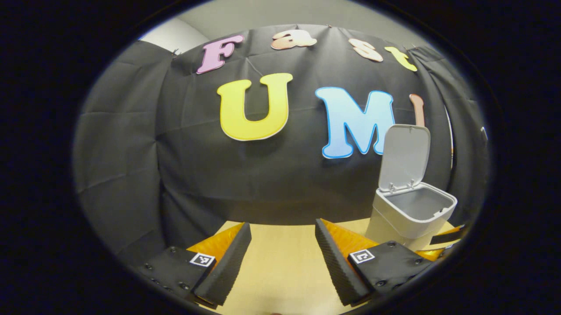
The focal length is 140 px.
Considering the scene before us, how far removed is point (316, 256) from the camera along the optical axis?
385mm

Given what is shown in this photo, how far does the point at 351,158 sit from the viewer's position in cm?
52.6

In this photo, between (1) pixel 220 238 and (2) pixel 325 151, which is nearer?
(1) pixel 220 238

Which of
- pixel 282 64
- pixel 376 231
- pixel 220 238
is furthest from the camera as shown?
pixel 282 64

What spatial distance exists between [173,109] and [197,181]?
519 mm

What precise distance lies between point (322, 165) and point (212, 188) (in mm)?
531

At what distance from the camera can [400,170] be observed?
0.983 feet

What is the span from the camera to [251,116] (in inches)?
23.37

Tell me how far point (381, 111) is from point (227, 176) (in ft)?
2.633

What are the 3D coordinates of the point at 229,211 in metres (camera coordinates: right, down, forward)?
(-0.263, 0.299, 0.627)

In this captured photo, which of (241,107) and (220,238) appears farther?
(241,107)

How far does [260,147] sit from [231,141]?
138mm

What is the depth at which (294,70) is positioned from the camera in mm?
565

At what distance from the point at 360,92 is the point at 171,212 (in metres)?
1.315

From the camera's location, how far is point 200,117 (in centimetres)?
59.7

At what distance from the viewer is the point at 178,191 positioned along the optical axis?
2.084 ft

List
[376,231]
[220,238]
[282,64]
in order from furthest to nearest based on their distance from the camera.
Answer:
[282,64]
[376,231]
[220,238]

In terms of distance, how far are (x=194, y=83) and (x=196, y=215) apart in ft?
2.966

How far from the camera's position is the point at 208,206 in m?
0.635

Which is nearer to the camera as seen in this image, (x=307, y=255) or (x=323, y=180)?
(x=307, y=255)

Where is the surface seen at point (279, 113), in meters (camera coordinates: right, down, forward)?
(-0.006, -0.222, 0.563)

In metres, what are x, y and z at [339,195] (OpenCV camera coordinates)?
(0.260, 0.182, 0.554)

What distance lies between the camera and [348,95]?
513 millimetres
